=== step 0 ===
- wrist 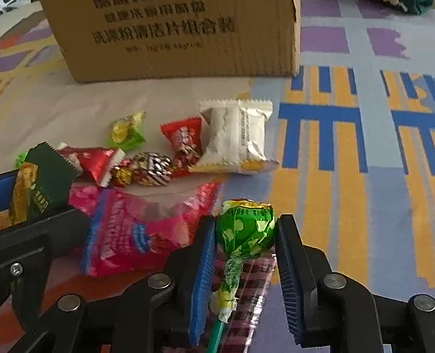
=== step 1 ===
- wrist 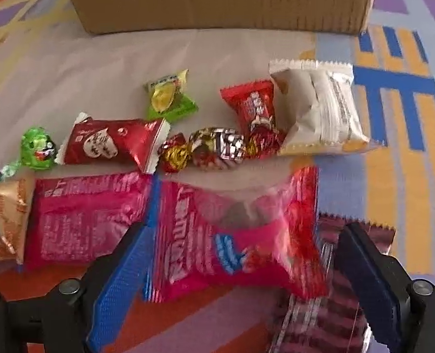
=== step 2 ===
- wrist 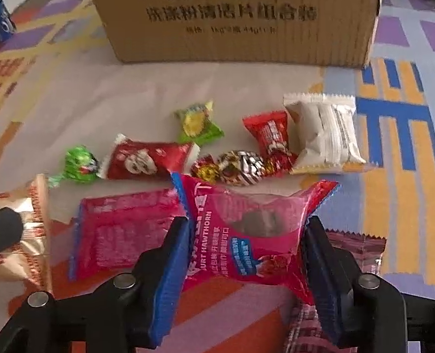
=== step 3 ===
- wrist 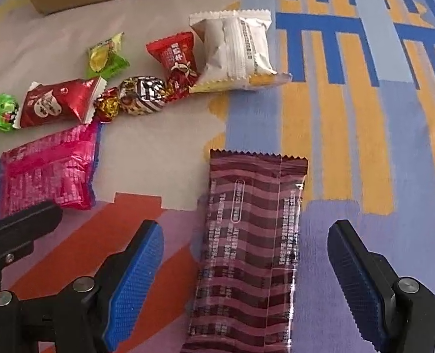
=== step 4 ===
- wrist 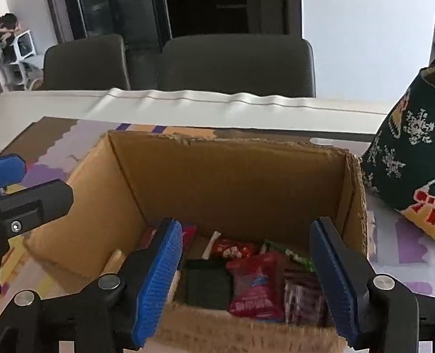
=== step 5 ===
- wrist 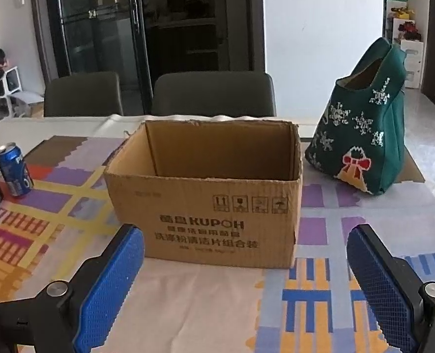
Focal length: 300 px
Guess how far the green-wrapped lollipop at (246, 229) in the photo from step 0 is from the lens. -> 108 millimeters
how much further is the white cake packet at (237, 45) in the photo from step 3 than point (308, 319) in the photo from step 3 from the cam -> 24 millimeters
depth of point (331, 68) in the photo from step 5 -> 1380 millimeters
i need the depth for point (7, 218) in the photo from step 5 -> 517 millimeters
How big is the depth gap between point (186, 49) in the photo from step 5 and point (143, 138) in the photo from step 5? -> 2943 millimeters
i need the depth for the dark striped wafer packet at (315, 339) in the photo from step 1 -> 102 millimeters
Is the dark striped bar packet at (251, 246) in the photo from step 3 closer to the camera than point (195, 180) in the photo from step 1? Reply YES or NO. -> YES
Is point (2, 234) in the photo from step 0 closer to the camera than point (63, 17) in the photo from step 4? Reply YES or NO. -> YES
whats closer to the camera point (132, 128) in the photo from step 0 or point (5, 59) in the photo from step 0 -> point (132, 128) in the photo from step 0
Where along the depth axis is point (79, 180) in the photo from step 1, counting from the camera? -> 147 millimeters
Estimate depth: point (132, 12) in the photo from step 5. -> 1537 millimeters
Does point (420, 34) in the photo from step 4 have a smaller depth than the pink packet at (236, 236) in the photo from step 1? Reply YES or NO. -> NO
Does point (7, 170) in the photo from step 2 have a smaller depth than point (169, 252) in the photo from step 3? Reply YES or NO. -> NO
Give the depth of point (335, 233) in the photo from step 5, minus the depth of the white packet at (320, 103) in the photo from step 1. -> 300 millimeters
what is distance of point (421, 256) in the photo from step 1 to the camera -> 115 millimeters
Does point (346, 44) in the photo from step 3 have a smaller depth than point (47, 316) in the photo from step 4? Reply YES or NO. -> NO
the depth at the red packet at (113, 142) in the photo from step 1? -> 147 millimeters
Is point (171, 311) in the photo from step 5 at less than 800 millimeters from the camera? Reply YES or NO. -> YES
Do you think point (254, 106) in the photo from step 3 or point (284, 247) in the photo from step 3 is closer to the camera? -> point (284, 247) in the photo from step 3
